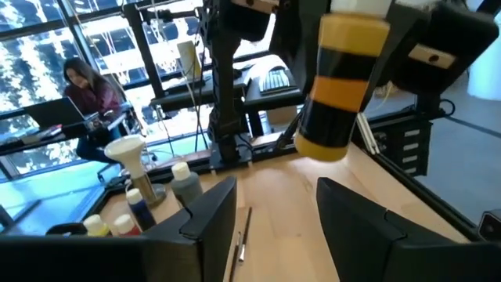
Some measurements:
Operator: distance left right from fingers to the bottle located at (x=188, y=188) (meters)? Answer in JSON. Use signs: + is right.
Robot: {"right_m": -0.121}
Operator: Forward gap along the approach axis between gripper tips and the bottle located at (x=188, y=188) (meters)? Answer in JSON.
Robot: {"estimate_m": 0.282}
